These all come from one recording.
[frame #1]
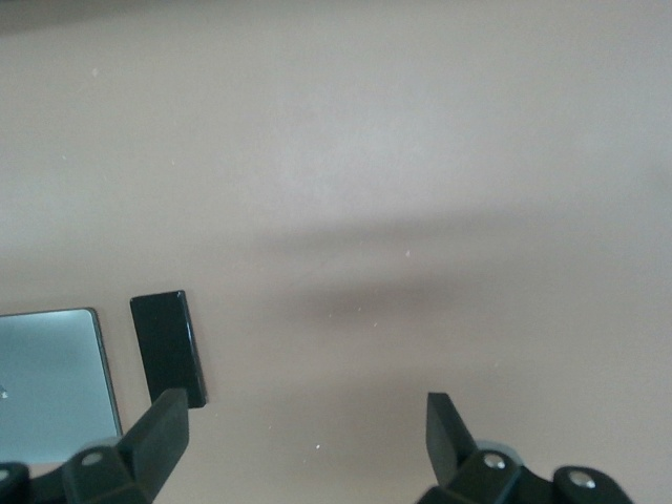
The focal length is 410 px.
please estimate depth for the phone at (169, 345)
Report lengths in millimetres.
approximately 529 millimetres
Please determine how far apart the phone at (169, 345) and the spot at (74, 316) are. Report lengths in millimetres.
approximately 130 millimetres
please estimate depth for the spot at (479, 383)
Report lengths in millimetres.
approximately 517 millimetres
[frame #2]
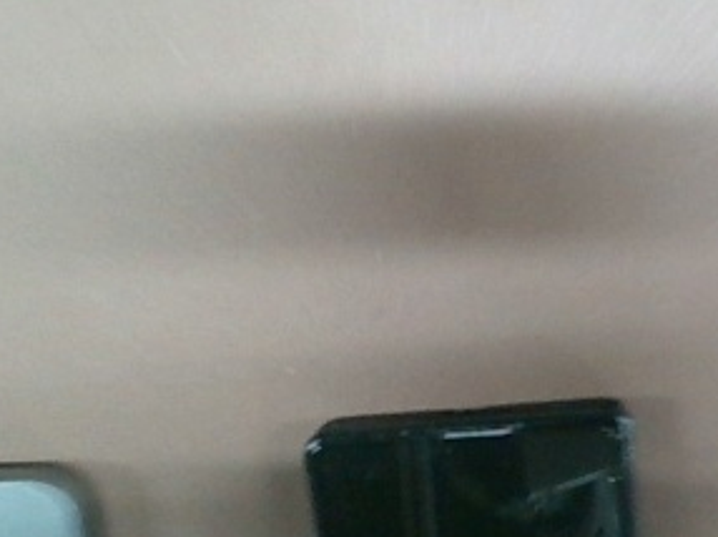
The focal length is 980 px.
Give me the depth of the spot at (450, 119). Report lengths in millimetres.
approximately 208 millimetres
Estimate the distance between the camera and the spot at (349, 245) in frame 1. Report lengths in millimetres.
approximately 501 millimetres
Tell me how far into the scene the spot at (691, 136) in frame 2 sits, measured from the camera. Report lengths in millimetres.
approximately 198 millimetres
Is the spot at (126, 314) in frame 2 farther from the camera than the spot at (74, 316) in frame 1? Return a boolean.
false
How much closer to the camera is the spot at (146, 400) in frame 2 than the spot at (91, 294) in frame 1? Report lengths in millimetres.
294 millimetres
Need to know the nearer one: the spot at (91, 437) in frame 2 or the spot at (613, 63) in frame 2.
the spot at (613, 63) in frame 2
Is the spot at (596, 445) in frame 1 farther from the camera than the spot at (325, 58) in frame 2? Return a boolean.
true
